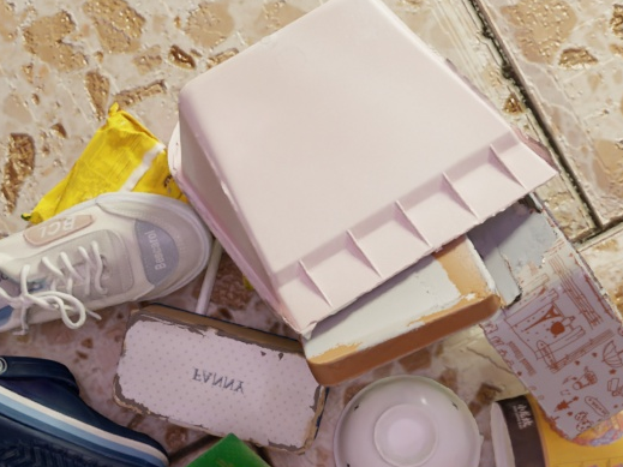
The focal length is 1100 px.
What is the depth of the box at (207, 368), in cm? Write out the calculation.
Opposite edges: (121, 351), (324, 405)
Real size ≈ 16.9 cm
Size in pixels = √((324 - 121)² + (405 - 351)²) = 210 px
Depth = focal length × real size / size in pixels = 1100 × 16.9 / 210 = 88.5 cm
